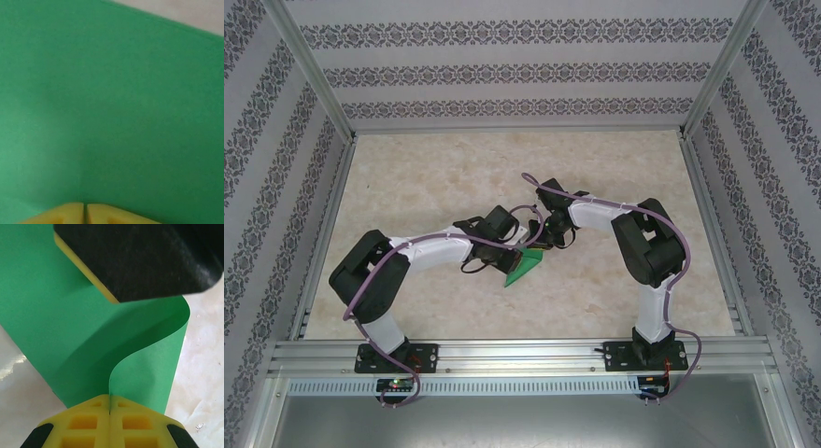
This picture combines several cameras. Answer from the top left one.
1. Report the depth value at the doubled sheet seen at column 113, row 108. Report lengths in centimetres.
7.5
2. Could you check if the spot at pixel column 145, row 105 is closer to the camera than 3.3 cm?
no
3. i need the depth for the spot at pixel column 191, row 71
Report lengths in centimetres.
6.5
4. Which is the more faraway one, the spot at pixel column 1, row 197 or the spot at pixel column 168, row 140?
spot at pixel column 1, row 197
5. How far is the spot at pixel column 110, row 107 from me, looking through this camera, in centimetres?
7.5
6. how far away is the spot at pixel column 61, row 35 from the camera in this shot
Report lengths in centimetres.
7.3
